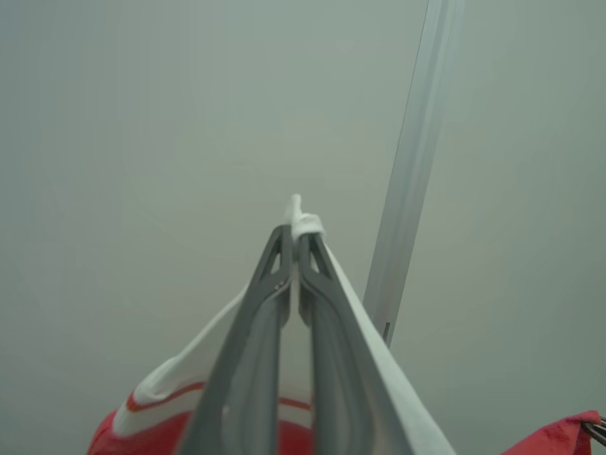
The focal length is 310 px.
What's the 3D distance pixel (2, 176) to the plain pale grey wall @ (70, 158) in m? Reply in plain English.
=> Going straight from pixel (2, 176) to the plain pale grey wall @ (70, 158) covers 0.080 m.
Tell me if the plain pale grey wall @ (70, 158) is nearer to the camera than 0.2 m.
=> no
depth from camera for pixel (556, 194)
Report lengths in m. Reply in plain English.
=> Pixel (556, 194) has a depth from the camera of 0.589 m.
